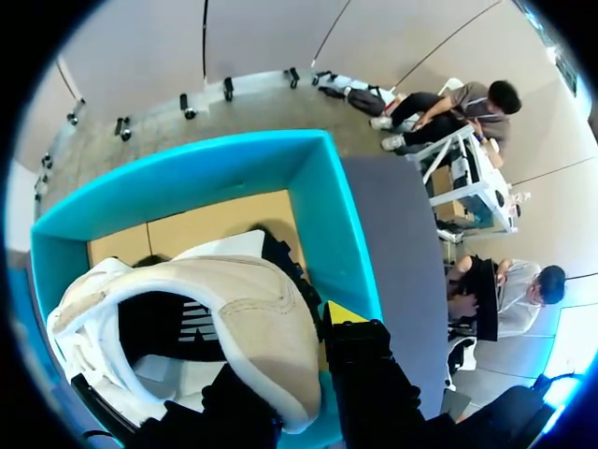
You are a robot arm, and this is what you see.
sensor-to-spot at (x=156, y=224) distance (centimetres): 20.5
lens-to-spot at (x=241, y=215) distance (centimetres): 24.9
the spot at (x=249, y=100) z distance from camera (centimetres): 109.8
